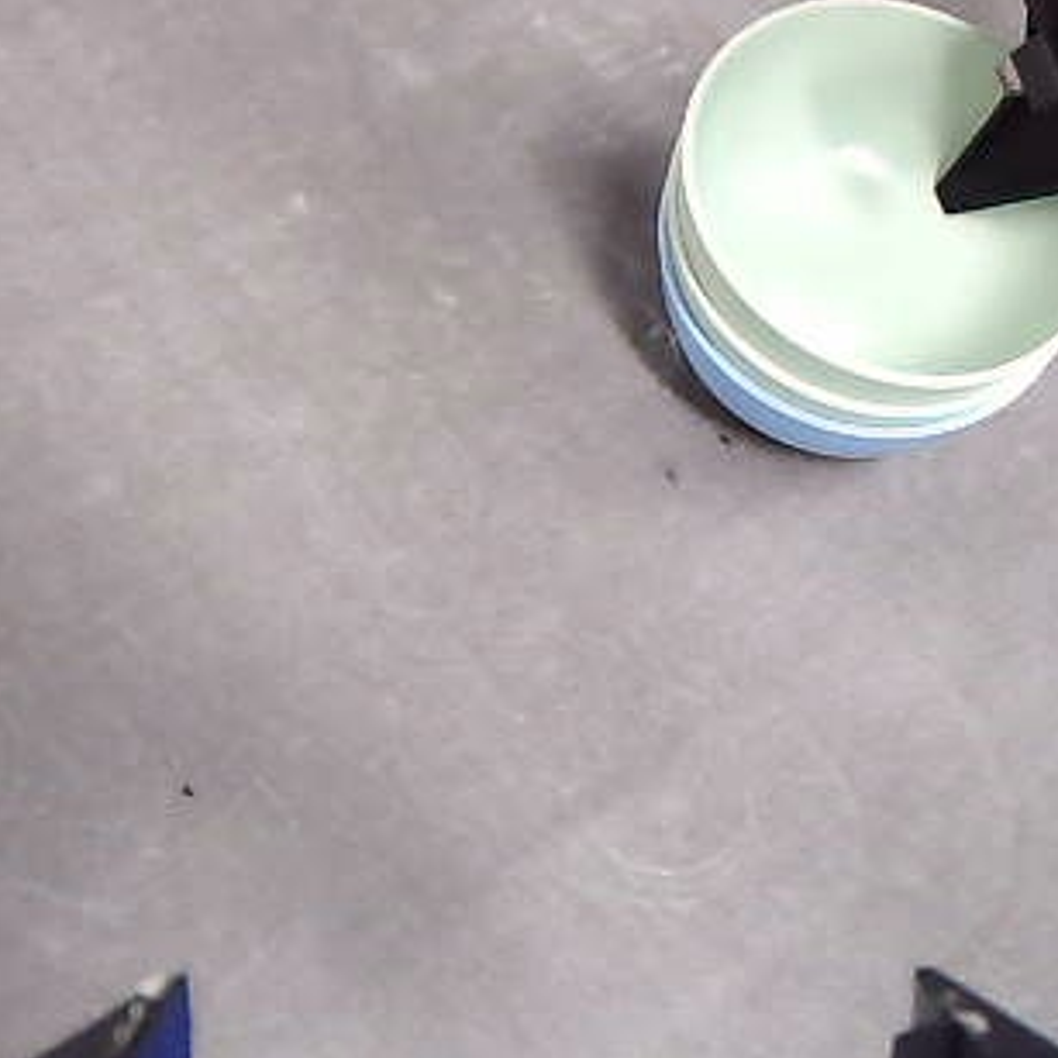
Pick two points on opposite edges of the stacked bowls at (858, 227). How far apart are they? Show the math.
Physical size ≈ 14.6 cm
Endpoints: (725, 42), (995, 416)
Size in pixels = sqrt((995 - 725)^2 + (416 - 42)^2) = 461 px
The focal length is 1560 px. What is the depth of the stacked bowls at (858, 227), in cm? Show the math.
Distance = focal length * physical size / size in pixels = 1560 * 14.6 / 461 = 49.4 cm
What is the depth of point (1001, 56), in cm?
50.4
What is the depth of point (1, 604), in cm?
47.4
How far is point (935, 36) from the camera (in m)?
0.511
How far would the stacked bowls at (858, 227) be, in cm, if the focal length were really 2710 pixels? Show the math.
Distance = focal length * physical size / size in pixels = 2710 * 14.6 / 461 = 85.8 cm
